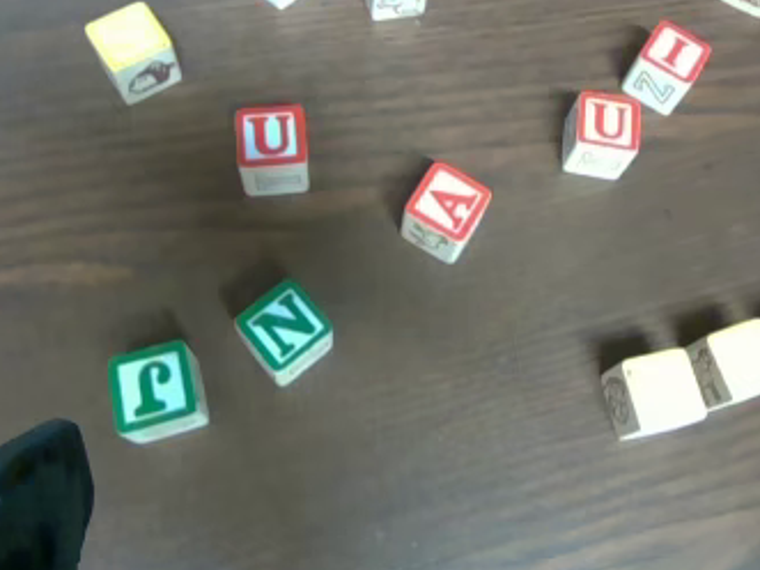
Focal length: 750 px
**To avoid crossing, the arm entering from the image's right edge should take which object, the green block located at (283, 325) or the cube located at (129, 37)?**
The green block.

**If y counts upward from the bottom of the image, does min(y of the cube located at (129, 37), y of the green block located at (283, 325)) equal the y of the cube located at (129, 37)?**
No.

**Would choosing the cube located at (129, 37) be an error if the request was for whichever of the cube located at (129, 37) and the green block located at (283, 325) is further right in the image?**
Yes.

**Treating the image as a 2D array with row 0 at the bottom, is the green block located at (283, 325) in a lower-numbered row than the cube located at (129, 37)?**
Yes.

